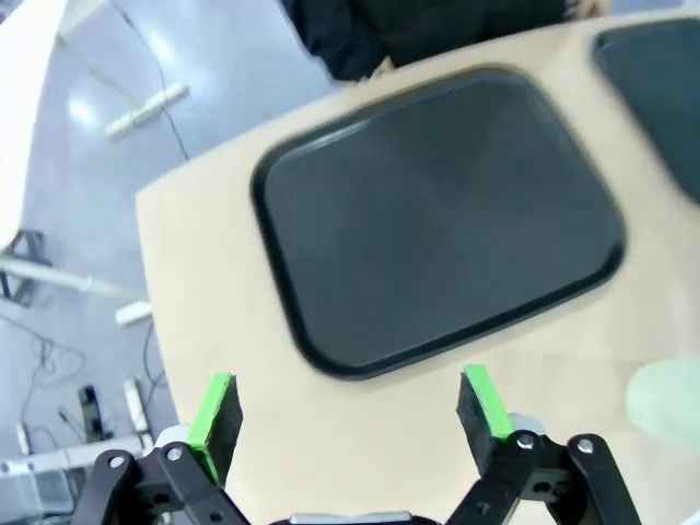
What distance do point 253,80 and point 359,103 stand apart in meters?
1.42

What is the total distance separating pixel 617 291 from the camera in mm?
323

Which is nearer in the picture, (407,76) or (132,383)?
(407,76)

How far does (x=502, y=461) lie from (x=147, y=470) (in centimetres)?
9.2

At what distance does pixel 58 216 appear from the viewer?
1696 mm

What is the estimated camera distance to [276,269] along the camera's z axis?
1.258ft

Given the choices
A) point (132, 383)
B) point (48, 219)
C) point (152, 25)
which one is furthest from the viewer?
point (152, 25)

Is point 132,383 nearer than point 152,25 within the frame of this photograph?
Yes

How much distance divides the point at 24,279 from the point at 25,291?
6.6 centimetres

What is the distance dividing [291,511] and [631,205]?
46.6cm

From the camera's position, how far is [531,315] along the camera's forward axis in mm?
324

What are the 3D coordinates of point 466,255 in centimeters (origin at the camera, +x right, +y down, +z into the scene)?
(10.9, -1.3, 35.9)

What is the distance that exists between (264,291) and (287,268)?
0.03 metres

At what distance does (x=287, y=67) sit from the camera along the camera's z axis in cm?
157.0

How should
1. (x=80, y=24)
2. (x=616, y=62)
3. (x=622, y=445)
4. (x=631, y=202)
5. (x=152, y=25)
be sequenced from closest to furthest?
1. (x=622, y=445)
2. (x=631, y=202)
3. (x=616, y=62)
4. (x=152, y=25)
5. (x=80, y=24)

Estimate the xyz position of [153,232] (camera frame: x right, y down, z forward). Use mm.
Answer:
(-241, -45, 445)

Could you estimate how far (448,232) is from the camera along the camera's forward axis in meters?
0.37

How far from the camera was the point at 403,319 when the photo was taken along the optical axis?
35.7 centimetres

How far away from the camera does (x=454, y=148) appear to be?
0.39 meters

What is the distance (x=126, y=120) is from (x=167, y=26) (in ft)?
2.29

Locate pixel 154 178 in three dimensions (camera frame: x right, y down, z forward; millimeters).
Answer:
(-859, -399, 1573)

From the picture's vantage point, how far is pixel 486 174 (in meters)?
0.37
